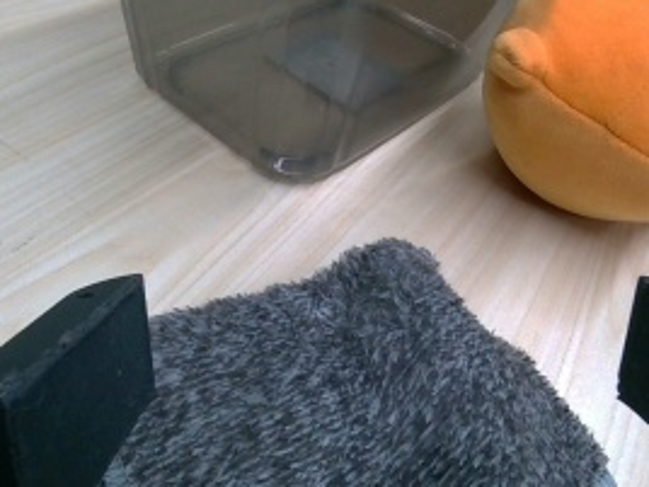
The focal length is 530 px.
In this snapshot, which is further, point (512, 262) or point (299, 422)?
point (512, 262)

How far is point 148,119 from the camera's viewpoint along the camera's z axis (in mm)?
263

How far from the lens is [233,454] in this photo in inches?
5.30

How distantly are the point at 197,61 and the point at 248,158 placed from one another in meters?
0.048

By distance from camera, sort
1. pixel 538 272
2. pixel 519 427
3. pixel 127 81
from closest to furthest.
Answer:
pixel 519 427, pixel 538 272, pixel 127 81

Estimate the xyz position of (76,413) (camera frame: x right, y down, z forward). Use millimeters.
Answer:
(-33, 23, 71)

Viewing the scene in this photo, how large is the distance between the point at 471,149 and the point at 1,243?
8.94 inches

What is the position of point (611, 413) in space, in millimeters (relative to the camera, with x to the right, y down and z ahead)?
(109, 64, 193)

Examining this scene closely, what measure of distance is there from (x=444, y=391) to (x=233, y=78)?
0.154m

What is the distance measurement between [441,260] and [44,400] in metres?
0.188

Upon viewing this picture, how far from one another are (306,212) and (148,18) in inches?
4.36

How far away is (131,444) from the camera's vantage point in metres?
0.132

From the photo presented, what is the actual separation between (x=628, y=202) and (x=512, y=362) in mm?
112

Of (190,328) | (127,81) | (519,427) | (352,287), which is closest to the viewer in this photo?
(519,427)

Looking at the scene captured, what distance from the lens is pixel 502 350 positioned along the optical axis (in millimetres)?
155

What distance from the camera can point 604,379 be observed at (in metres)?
0.202

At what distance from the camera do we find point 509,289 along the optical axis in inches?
8.88

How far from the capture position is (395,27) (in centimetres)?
21.3

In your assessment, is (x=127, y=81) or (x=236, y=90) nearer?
(x=236, y=90)

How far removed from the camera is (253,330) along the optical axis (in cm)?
16.6

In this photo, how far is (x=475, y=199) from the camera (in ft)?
0.857

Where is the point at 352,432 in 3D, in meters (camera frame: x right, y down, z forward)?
(0.008, 0.051, 0.140)

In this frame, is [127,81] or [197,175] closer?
[197,175]
